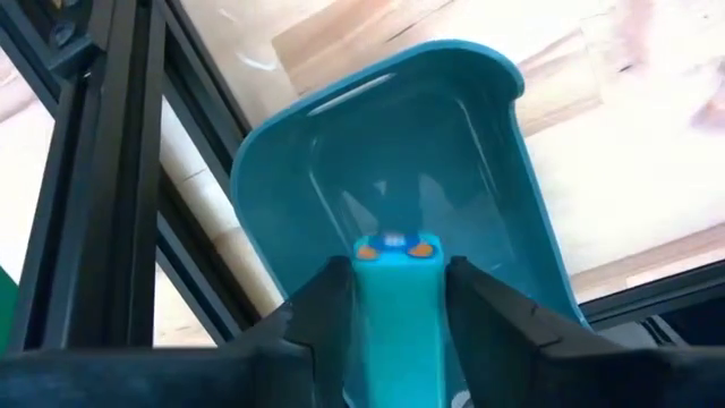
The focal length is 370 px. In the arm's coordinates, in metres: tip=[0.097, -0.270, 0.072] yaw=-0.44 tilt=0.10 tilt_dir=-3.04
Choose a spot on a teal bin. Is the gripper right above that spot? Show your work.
Teal bin: at (391, 154)
Going straight down, the gripper lands at: (399, 271)
Offset right in the image ≈ -0.004 m
Offset up in the image ≈ 0.016 m
Image right, in the arm's axes = (cos(yaw), sin(yaw)) = (cos(-0.44), sin(-0.44)) = (0.905, -0.426)
Image up, in the arm's axes = (-sin(yaw), cos(yaw)) = (0.426, 0.905)
Move = offset right · image right + offset up · image up = -0.004 · (0.905, -0.426) + 0.016 · (0.426, 0.905) = (0.003, 0.016) m
Target = tip + move = (0.097, -0.270) + (0.003, 0.016) = (0.100, -0.254) m
Length of the move = √(0.003² + 0.016²) = 0.016 m
Lined up (within 0.02 m)? 0.016 < 0.02, so yes
